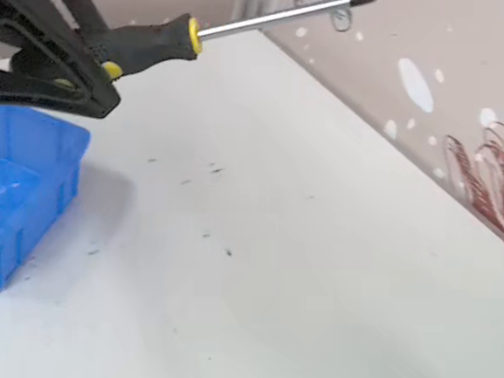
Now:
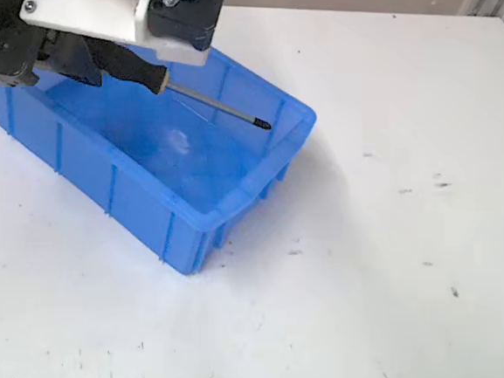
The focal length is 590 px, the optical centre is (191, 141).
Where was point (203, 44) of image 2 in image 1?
moved
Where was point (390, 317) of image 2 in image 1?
[177, 284]
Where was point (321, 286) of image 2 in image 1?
[116, 274]
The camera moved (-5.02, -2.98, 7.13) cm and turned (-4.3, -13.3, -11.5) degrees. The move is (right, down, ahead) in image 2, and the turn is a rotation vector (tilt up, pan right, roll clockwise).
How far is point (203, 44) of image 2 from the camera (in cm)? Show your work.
Same point in image 1: it moved, so can't triangulate
Depth ≈ 27.1 cm
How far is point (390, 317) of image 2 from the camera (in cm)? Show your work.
Same point in image 1: (177, 284)
Lens distortion: small, but non-square pixels can throw off triangulation
Depth ≈ 36.9 cm
